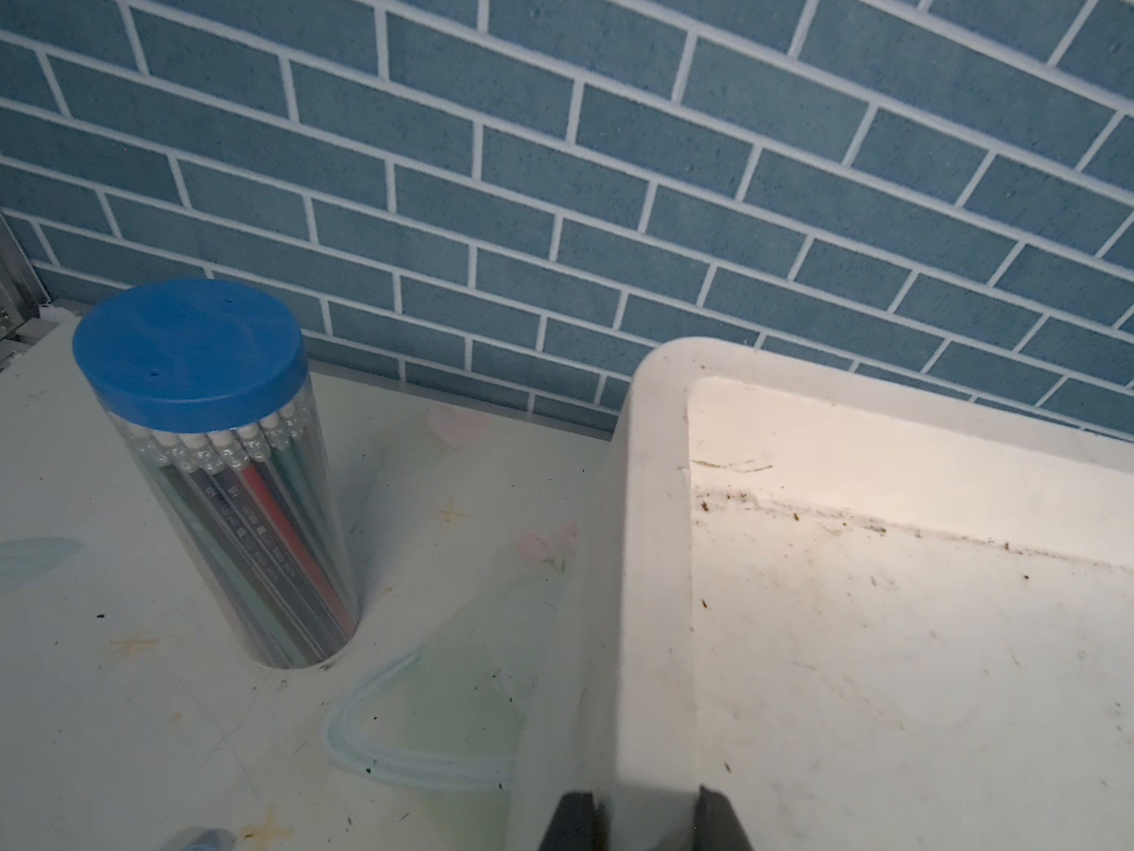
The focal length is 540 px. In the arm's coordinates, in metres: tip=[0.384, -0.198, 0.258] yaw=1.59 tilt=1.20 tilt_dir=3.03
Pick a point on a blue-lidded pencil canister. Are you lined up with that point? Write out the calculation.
Blue-lidded pencil canister: pixel (189, 350)
Where the gripper would land if lowered straight down: (641, 800)
Error right in the image ≈ -0.151 m
Error up in the image ≈ 0.141 m
Image right, in the arm's axes = (cos(yaw), sin(yaw)) = (cos(1.59), sin(1.59)) = (-0.019, 1.000)
Image up, in the arm's axes = (-sin(yaw), cos(yaw)) = (-1.000, -0.019)
Move = error right × image right + error up × image up = -0.151 × (-0.019, 1.000) + 0.141 × (-1.000, -0.019) = (-0.138, -0.154) m
New position = tip + move = (0.384, -0.198) + (-0.138, -0.154) = (0.246, -0.352) m
Distance to move = √((-0.138)² + (-0.154)²) = 0.207 m
Lined up (within 0.02 m)? 0.207 ≥ 0.02, so no
